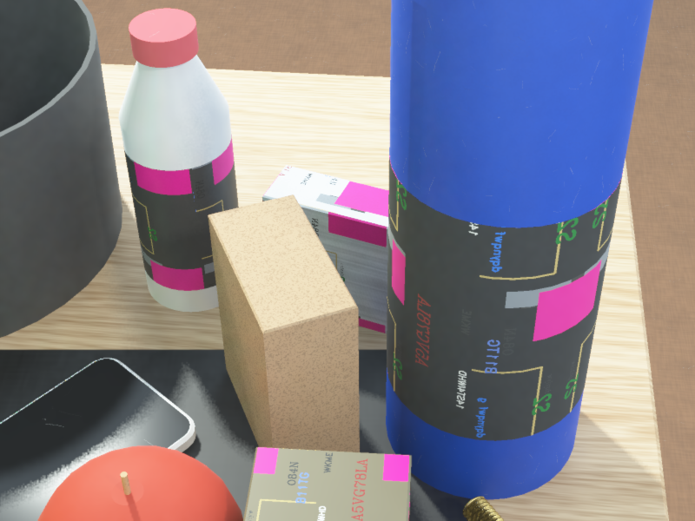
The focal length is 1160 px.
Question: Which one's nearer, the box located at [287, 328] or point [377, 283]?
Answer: box located at [287, 328]

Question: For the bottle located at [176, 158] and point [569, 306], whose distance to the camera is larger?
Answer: bottle located at [176, 158]

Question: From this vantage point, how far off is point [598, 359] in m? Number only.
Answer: 0.572

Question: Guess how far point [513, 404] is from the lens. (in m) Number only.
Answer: 0.467

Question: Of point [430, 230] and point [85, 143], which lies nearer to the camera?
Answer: point [430, 230]

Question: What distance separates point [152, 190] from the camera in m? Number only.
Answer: 0.551

